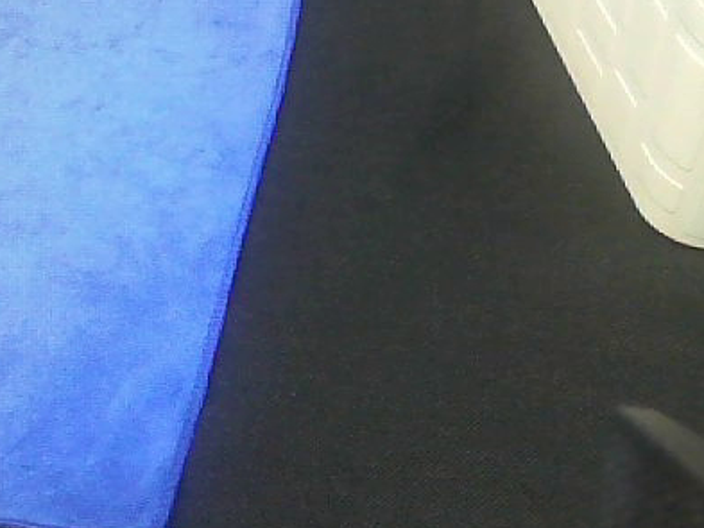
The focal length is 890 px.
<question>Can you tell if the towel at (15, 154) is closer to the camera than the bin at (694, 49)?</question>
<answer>No</answer>
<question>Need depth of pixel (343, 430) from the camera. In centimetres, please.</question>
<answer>40.2</answer>
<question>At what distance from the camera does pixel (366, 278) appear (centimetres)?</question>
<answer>45.5</answer>
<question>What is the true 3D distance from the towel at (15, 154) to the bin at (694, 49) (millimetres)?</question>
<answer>356</answer>
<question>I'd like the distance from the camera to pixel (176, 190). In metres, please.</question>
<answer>0.488</answer>
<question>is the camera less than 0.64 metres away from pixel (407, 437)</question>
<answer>Yes</answer>
